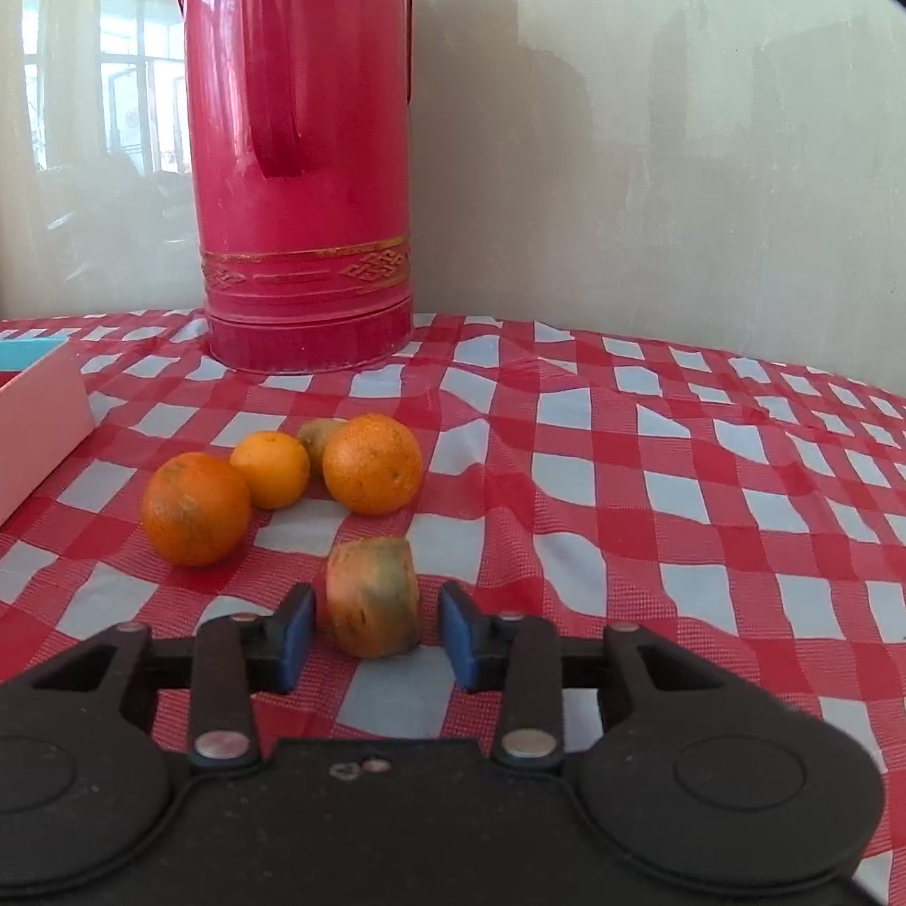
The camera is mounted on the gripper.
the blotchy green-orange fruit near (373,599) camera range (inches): 6
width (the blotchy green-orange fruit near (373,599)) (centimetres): 3
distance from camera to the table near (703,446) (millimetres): 244
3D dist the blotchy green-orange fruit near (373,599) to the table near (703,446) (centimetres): 21
